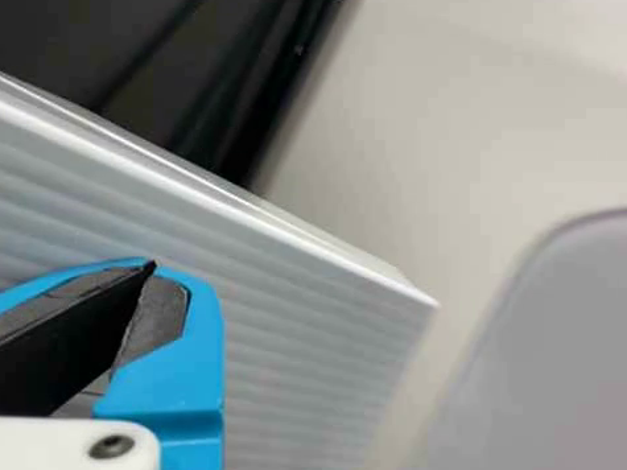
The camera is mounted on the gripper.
The nearer to the camera, of the spot at pixel (607, 456) and the spot at pixel (304, 148), is the spot at pixel (607, 456).
The distance from the camera to the spot at pixel (465, 27) exceeds that to the spot at pixel (518, 353) by 102 mm.
Measured from the camera, the spot at pixel (405, 7) is 330 mm away.
The z-distance from the camera to the spot at pixel (614, 256) is 200 mm.
The depth of the spot at pixel (532, 372) is 207 mm.
